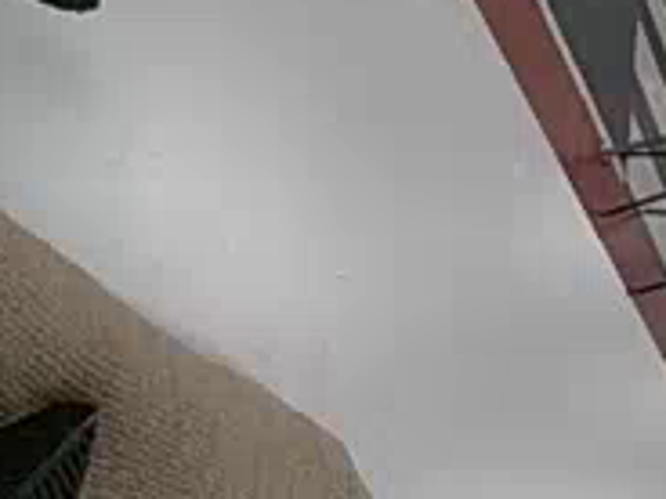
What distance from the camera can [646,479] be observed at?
0.604m

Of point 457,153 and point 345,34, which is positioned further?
point 457,153

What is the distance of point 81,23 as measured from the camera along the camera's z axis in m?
0.241

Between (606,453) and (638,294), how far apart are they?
10.432ft

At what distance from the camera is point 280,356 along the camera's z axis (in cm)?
29.0

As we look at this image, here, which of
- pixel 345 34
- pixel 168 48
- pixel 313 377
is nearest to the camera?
pixel 168 48

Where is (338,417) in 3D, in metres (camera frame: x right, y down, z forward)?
(0.003, 0.065, 0.312)

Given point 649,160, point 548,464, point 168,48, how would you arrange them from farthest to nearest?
point 649,160, point 548,464, point 168,48

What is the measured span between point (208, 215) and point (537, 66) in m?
2.904

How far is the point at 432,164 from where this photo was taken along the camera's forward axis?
1.336ft

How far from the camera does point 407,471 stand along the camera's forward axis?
1.128 feet

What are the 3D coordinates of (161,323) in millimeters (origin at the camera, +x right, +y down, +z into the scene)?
(-52, 22, 249)

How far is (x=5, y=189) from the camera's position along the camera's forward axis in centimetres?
21.4

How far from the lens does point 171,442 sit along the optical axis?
0.715 feet

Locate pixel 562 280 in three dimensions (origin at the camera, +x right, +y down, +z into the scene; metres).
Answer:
(0.159, 0.021, 0.530)

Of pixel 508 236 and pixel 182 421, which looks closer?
pixel 182 421

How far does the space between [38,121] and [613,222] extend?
3.408 metres

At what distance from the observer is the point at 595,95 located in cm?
345.4

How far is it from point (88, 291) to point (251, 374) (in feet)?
0.269

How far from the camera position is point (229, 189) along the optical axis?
282 mm

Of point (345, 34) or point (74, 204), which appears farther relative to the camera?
point (345, 34)

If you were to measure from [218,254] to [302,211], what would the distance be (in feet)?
0.167

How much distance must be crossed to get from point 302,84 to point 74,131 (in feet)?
0.382
